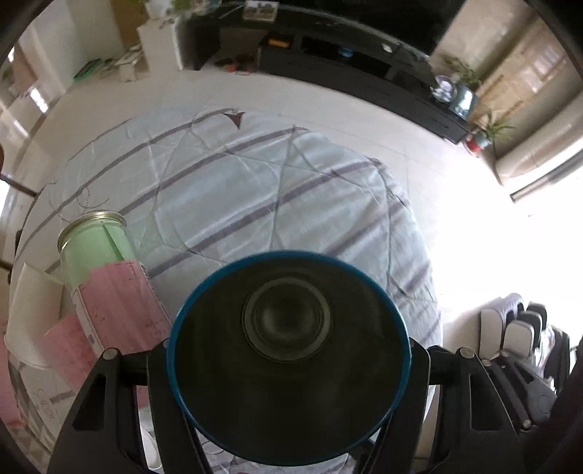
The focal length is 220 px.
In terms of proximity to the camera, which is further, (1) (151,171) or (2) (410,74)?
(2) (410,74)

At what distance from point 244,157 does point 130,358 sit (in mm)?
182

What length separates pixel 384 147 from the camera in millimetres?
1161

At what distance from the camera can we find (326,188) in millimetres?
199

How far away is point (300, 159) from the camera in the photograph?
0.20 meters

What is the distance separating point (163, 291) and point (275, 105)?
1254mm

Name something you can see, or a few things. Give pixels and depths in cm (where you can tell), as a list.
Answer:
- pale striped quilt [273, 190]: 19.2 cm
- dark TV cabinet [364, 66]: 102.7 cm
- blue cup [290, 359]
- white cup [29, 314]

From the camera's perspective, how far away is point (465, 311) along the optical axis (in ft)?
3.24

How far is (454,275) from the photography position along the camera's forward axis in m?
1.03

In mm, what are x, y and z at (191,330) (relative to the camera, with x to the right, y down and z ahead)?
(-32, 31, 67)

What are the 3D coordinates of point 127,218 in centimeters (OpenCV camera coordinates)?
(-14.5, -1.9, 16.7)

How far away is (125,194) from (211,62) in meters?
1.64

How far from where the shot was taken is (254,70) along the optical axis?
117.1 cm

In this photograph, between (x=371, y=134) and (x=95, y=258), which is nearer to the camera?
(x=95, y=258)

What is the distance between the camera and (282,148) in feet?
0.67

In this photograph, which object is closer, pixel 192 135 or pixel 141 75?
pixel 192 135

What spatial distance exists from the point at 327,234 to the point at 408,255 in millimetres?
87

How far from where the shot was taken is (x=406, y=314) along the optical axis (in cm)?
18.0
